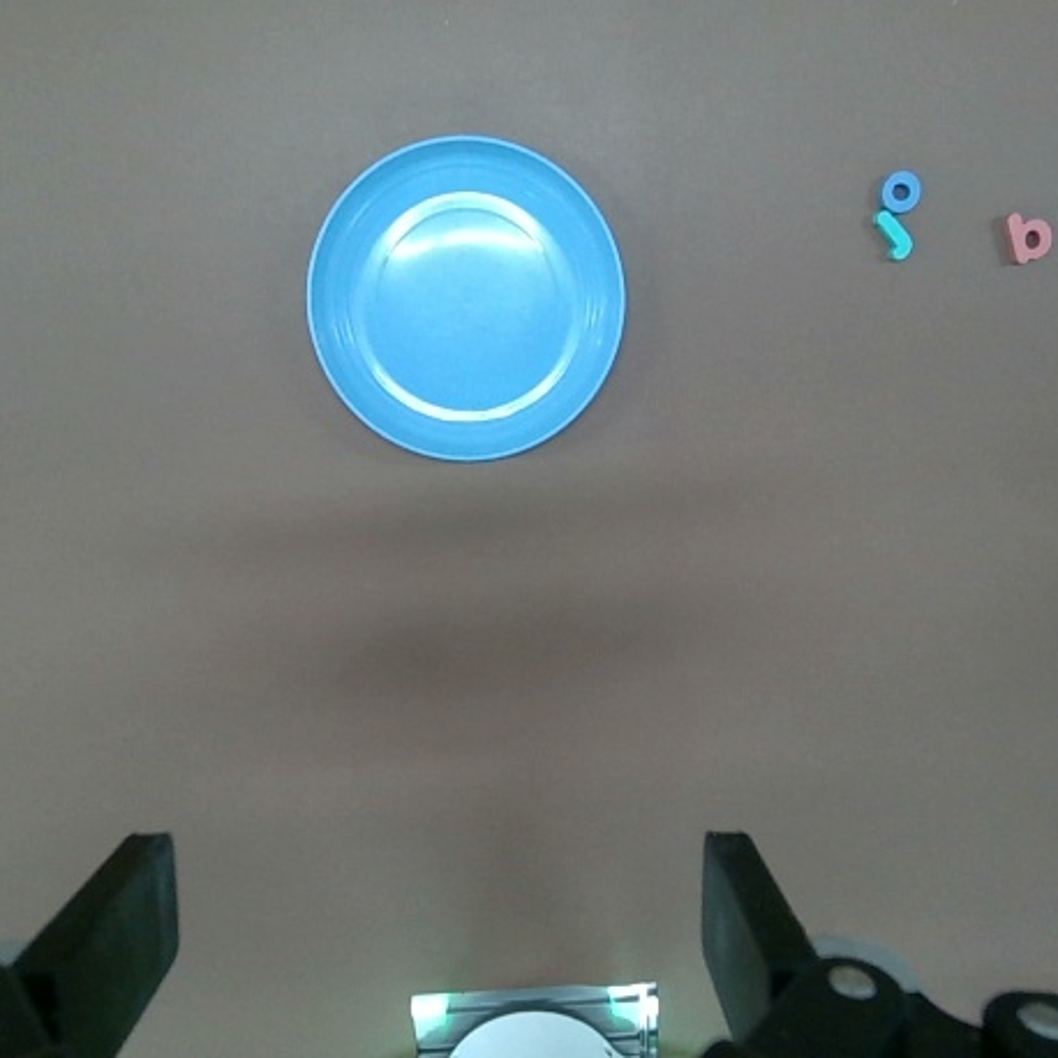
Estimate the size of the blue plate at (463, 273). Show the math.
True size ~ 19.6 cm
Edges: (466, 137), (466, 458)
Size in pixels = 458 - 137 = 321 px
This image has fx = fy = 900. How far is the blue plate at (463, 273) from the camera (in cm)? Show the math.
Distance = focal length * true size / size in pixels = 900 * 19.6 / 321 = 55.0 cm
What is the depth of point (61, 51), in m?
0.538
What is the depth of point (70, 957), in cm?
11.4
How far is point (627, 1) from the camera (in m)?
0.539
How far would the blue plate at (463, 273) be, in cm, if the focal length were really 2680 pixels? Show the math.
Distance = focal length * true size / size in pixels = 2680 * 19.6 / 321 = 163.6 cm
